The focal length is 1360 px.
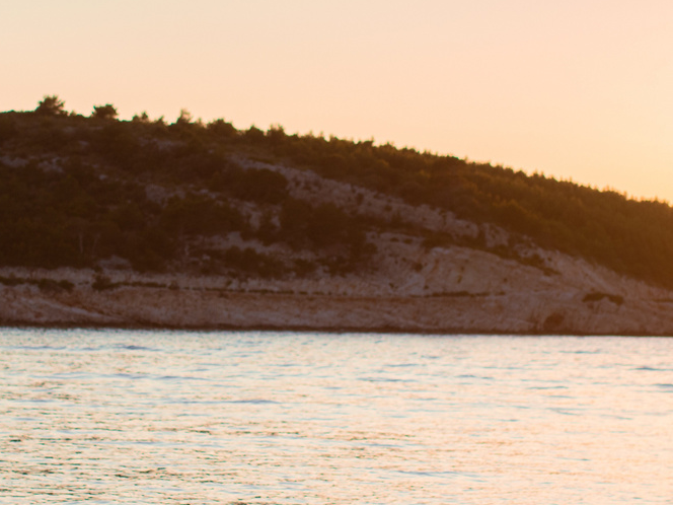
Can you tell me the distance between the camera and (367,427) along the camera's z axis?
32300 millimetres

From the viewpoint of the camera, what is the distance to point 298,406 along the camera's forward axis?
36.6 meters

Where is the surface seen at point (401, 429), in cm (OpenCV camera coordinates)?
(155, 421, 3217)

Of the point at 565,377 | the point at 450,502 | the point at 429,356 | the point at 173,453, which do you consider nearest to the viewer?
the point at 450,502

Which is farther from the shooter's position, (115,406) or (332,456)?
(115,406)

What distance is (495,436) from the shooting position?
31.4 meters

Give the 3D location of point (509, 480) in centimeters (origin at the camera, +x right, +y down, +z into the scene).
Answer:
(307, 405, 2408)

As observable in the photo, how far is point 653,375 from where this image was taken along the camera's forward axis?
177 feet

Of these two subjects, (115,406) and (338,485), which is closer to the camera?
(338,485)

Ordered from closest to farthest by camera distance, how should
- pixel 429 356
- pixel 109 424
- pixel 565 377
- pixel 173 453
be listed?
pixel 173 453 → pixel 109 424 → pixel 565 377 → pixel 429 356

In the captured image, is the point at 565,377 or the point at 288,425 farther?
the point at 565,377

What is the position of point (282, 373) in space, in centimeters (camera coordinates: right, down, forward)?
(-193, 432, 4805)

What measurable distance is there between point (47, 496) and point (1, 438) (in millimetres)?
7456

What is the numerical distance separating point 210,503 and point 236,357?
36697 mm

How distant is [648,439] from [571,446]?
289cm

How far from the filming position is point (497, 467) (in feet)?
84.6

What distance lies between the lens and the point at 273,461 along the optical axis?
83.4 ft

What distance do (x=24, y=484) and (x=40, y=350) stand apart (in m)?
36.3

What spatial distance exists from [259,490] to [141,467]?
121 inches

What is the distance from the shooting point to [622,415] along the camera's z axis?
37387 mm

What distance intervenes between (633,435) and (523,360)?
2917cm

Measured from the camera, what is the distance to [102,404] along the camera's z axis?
35.1 m

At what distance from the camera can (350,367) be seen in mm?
52690
